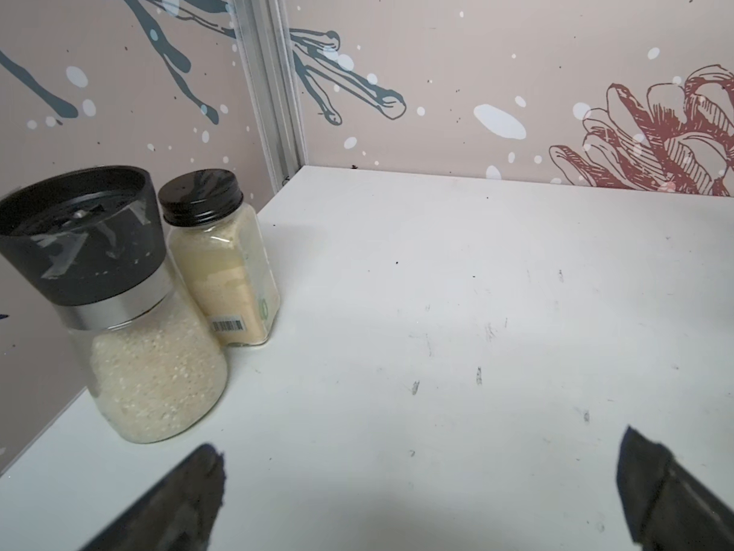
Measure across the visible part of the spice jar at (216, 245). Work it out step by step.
Physical size: about 11.0 cm
Opposite edges: (195, 171), (245, 345)
Apparent size = sqrt((245 - 195)^2 + (345 - 171)^2) = 181 px
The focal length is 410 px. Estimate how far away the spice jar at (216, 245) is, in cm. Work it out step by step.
Depth = focal length * physical size / apparent size = 410 * 11.0 / 181 = 24.9 cm
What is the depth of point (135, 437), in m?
0.219
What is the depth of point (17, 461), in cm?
21.7
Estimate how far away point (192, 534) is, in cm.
8.3
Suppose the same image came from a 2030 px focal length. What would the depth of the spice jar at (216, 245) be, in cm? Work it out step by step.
Depth = focal length * physical size / apparent size = 2030 * 11.0 / 181 = 123.4 cm
